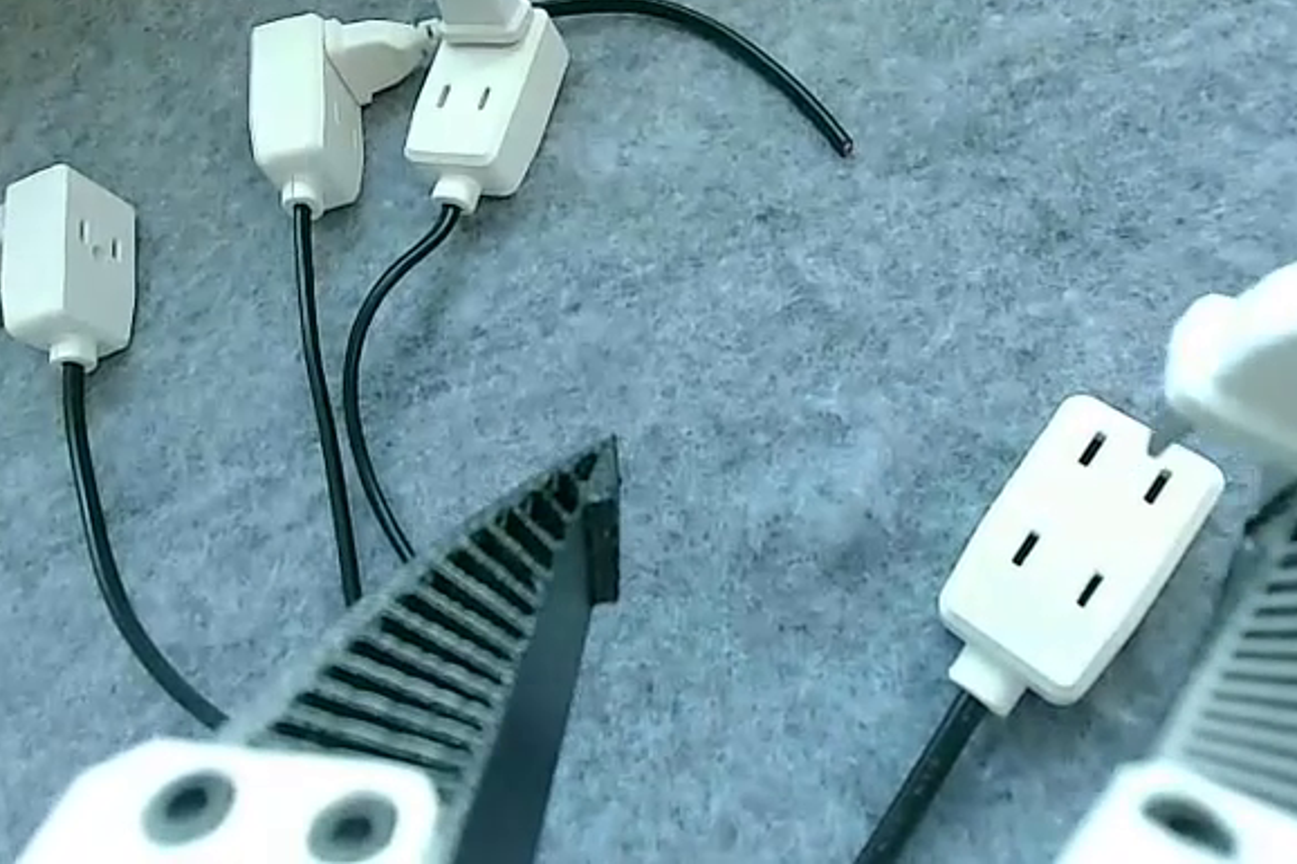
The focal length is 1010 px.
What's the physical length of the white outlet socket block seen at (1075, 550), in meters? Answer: 0.049 meters
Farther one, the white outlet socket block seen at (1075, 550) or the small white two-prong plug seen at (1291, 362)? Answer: The white outlet socket block
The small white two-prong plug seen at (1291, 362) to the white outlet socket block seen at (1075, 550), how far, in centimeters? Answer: 9.4 centimeters
